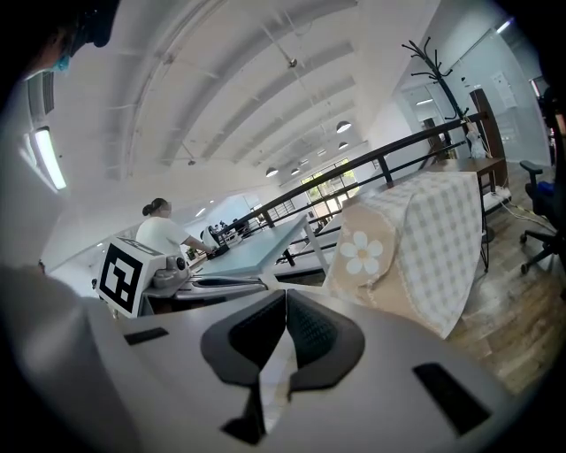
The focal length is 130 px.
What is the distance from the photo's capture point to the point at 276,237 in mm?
905

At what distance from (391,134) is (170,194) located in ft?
23.214

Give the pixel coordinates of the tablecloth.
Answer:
(416,238)

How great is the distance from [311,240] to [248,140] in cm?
468.5

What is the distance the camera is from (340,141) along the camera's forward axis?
5.755 metres

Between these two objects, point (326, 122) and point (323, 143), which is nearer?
point (326, 122)

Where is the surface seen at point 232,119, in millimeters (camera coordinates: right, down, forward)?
(-1480, -2989, 3069)

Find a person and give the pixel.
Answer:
(163, 234)

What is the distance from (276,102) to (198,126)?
7.423ft

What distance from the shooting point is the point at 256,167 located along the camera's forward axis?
610.7cm

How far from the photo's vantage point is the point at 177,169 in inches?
136.43

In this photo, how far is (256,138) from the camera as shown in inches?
172.71

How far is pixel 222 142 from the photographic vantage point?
3.673 meters

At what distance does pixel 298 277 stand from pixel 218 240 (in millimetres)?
1249

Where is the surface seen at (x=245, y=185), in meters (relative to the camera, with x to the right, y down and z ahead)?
(-1.715, -1.764, 5.616)

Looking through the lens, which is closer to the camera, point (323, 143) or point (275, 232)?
point (275, 232)

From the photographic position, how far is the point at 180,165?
341.6cm

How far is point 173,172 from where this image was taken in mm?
3378

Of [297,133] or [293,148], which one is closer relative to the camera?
[297,133]
